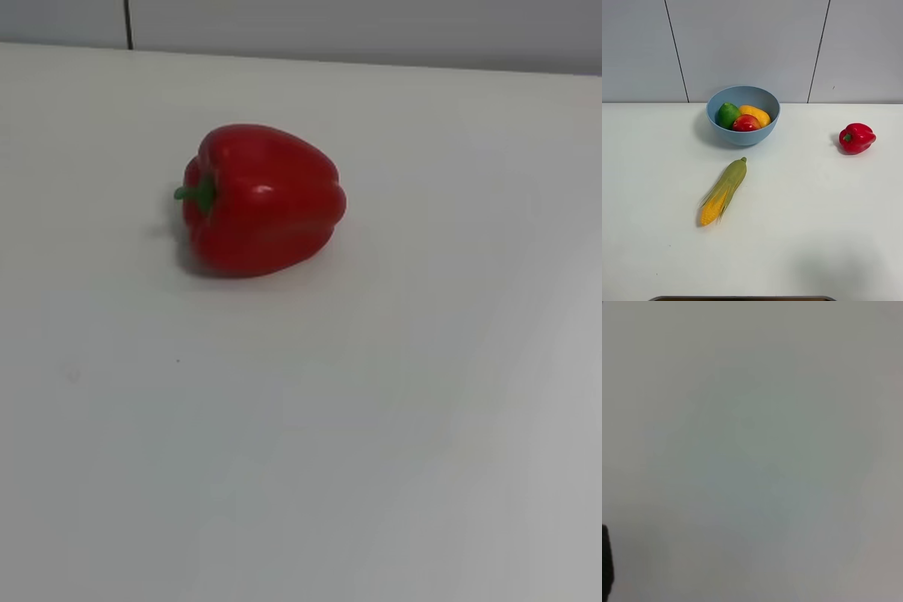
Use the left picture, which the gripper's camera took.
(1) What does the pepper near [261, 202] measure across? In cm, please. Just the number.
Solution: 9.3
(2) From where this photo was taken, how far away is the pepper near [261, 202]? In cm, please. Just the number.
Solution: 48.8
